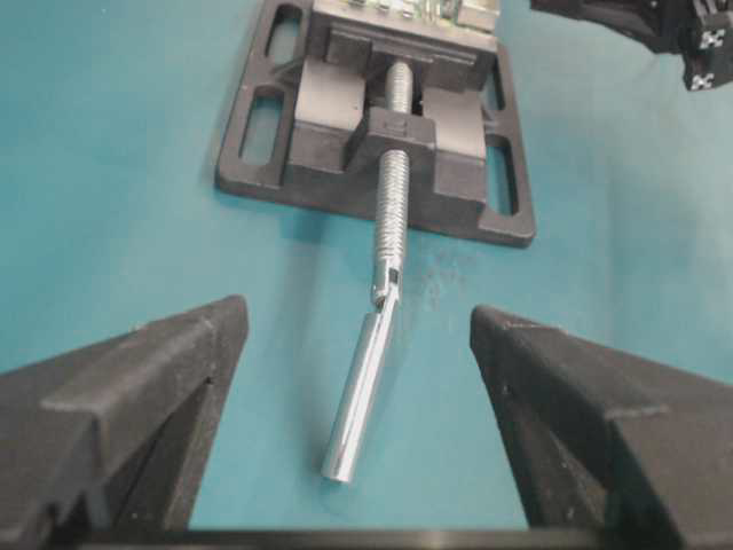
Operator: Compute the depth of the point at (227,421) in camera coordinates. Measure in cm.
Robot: 27.6
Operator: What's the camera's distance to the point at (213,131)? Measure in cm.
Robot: 38.4
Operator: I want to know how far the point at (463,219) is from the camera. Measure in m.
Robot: 0.357
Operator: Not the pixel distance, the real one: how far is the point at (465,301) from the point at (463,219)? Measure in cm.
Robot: 4.3
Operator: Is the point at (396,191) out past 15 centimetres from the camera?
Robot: Yep
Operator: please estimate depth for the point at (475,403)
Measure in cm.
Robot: 30.4
